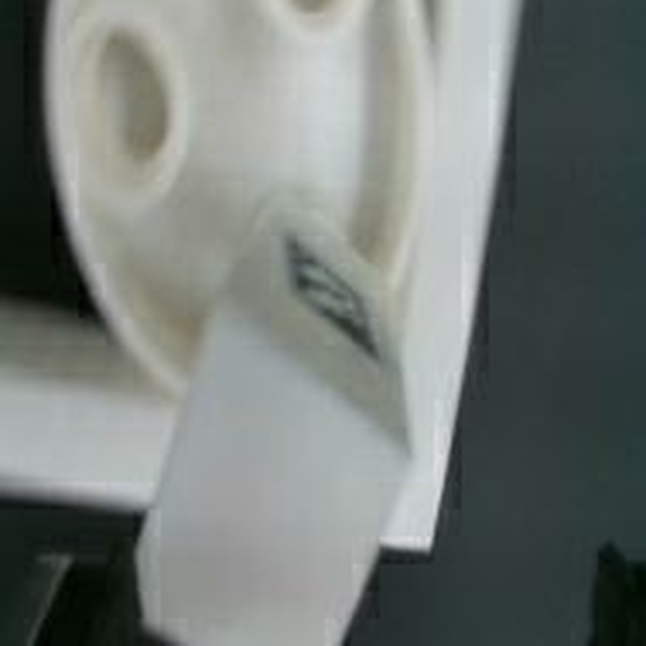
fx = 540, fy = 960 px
> How far from point (56, 350) is point (148, 493)?
(A) 3.9 centimetres
(B) 7.6 centimetres
A
> How far from point (319, 408) is point (552, 299)?
(A) 9.8 centimetres
(B) 14.1 centimetres
B
> How far from point (312, 569) is point (111, 343)?
(A) 14.7 centimetres
(B) 10.1 centimetres
B
> Looking at this photo, would you say point (630, 483) is nearer to the camera than point (148, 493)?
(A) Yes
(B) No
B
> Along the viewing direction, how far away is point (319, 408)?
(A) 3.1 centimetres
(B) 9.3 centimetres
(C) 5.3 centimetres
(D) 1.8 centimetres
B
> Depth to point (312, 569), please.
(A) 18.6 centimetres
(B) 9.8 centimetres
B
> Estimate the camera's range to point (111, 343).
(A) 78.8 centimetres
(B) 36.9 centimetres
(C) 8.1 centimetres
(D) 17.2 centimetres
D
> Which one is closer up, point (552, 299) or point (56, 350)?
(A) point (552, 299)
(B) point (56, 350)
B
